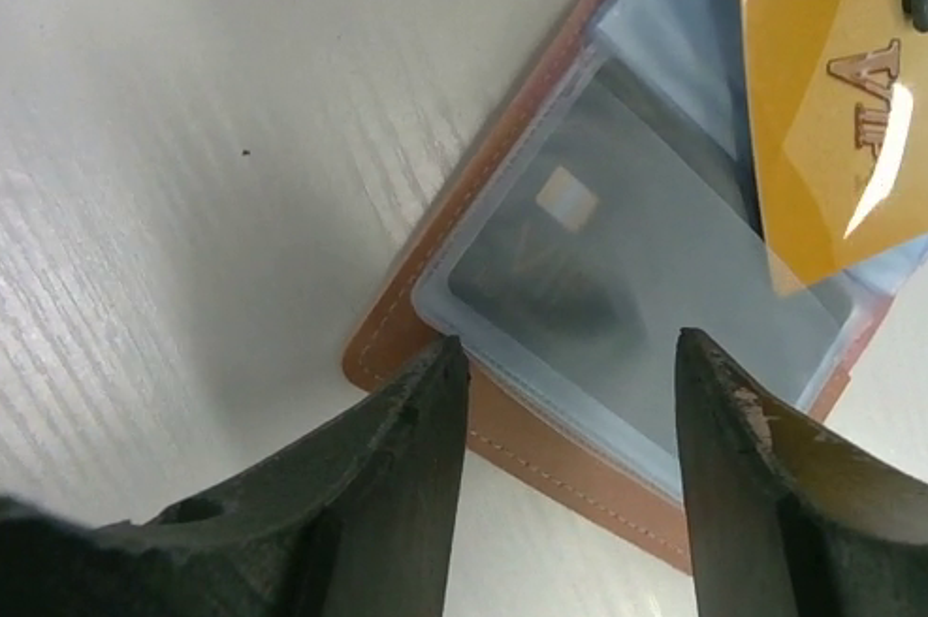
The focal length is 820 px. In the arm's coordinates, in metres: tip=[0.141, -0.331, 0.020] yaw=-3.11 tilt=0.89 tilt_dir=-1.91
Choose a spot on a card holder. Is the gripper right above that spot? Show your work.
Card holder: at (624, 104)
Where the gripper would land: (546, 340)
Gap right in the image ≈ 0.017 m
Gap up in the image ≈ 0.046 m
Image right, in the arm's axes = (cos(yaw), sin(yaw)) = (cos(-3.11), sin(-3.11)) = (-1.000, -0.032)
Image up, in the arm's axes = (-sin(yaw), cos(yaw)) = (0.032, -1.000)
Move = gap right × image right + gap up × image up = 0.017 × (-1.000, -0.032) + 0.046 × (0.032, -1.000) = (-0.016, -0.047) m
New position = tip + move = (0.141, -0.331) + (-0.016, -0.047) = (0.125, -0.378) m
Length of the move = √((-0.016)² + (-0.047)²) = 0.050 m
Lined up (within 0.02 m)? 0.050 ≥ 0.02, so no
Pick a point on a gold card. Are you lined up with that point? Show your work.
Gold card: at (868, 87)
Where the gripper would land: (546, 340)
Gap right in the image ≈ 0.057 m
Gap up in the image ≈ 0.049 m
Image right, in the arm's axes = (cos(yaw), sin(yaw)) = (cos(-3.11), sin(-3.11)) = (-1.000, -0.032)
Image up, in the arm's axes = (-sin(yaw), cos(yaw)) = (0.032, -1.000)
Move = gap right × image right + gap up × image up = 0.057 × (-1.000, -0.032) + 0.049 × (0.032, -1.000) = (-0.055, -0.051) m
New position = tip + move = (0.141, -0.331) + (-0.055, -0.051) = (0.086, -0.382) m
Length of the move = √((-0.055)² + (-0.051)²) = 0.075 m
Lined up (within 0.02 m)? 0.075 ≥ 0.02, so no
